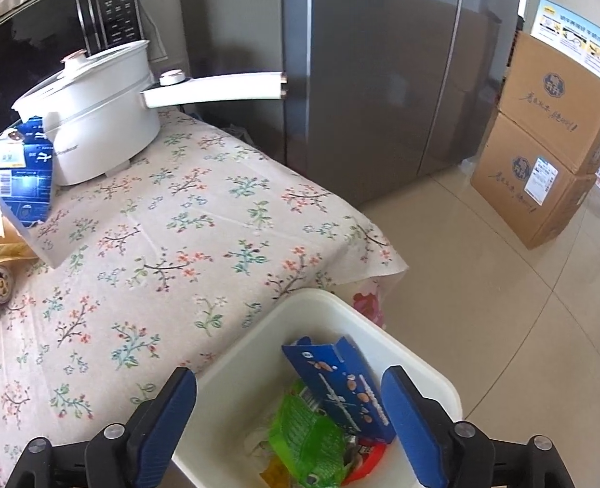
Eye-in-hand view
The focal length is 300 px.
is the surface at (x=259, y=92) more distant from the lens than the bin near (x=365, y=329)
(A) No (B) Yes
B
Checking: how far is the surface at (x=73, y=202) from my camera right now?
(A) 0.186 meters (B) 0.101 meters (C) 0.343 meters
C
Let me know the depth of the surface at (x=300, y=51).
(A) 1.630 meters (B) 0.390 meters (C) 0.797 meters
B
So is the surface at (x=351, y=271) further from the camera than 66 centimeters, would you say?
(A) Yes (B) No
B
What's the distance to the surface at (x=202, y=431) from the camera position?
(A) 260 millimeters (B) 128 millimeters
A
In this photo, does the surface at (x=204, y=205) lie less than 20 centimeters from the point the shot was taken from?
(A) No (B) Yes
A
